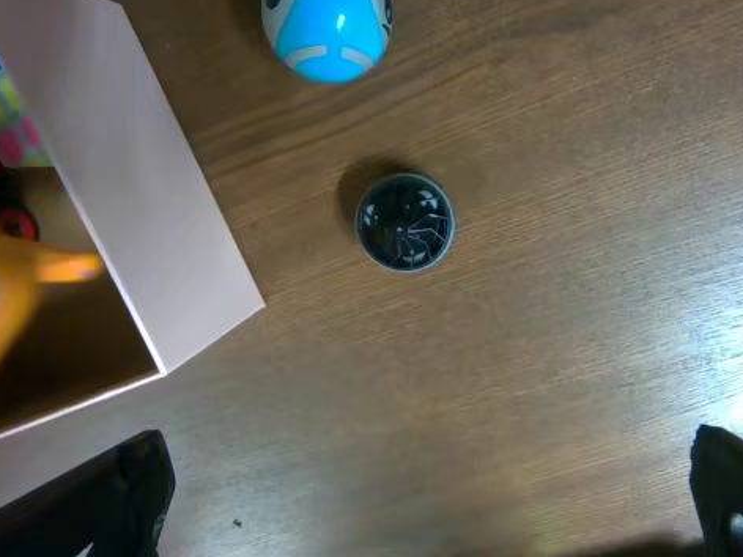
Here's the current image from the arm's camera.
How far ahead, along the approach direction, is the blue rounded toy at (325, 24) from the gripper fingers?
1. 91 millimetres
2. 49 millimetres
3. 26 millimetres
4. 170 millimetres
4.
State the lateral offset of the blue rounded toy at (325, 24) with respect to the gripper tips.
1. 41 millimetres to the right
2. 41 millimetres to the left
2.
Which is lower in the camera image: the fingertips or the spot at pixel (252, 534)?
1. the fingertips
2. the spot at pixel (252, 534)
2.
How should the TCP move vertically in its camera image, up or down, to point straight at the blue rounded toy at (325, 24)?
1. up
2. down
1.
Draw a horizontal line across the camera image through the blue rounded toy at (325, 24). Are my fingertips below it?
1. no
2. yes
2.
